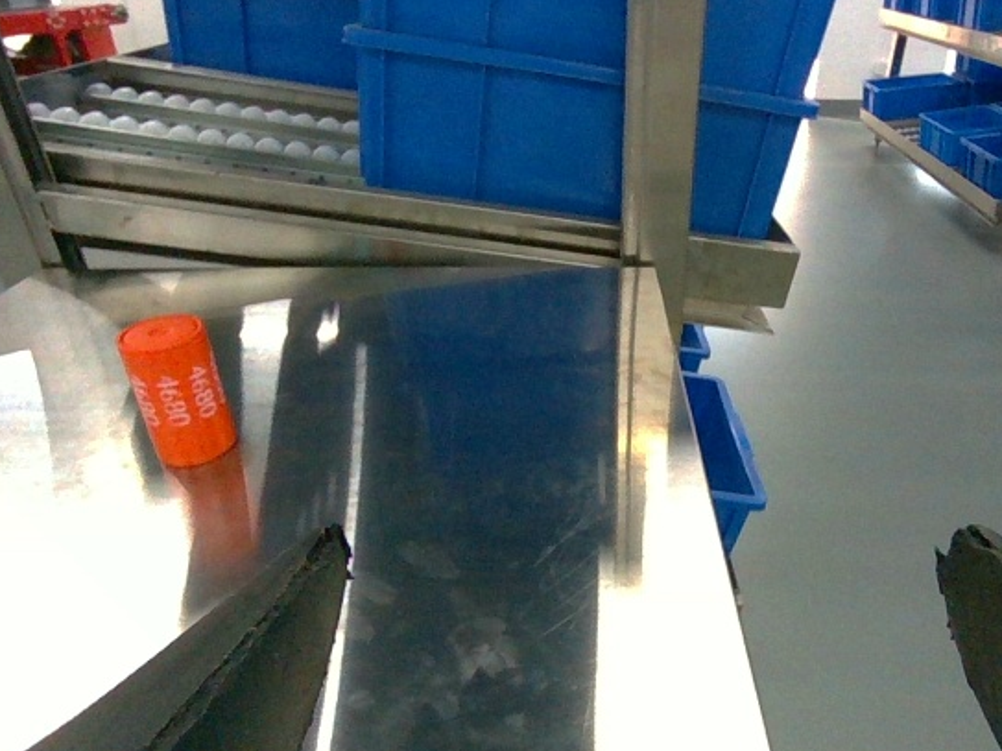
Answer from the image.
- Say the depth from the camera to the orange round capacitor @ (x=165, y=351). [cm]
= 41.7
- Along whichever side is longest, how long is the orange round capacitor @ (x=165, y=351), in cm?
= 9.2
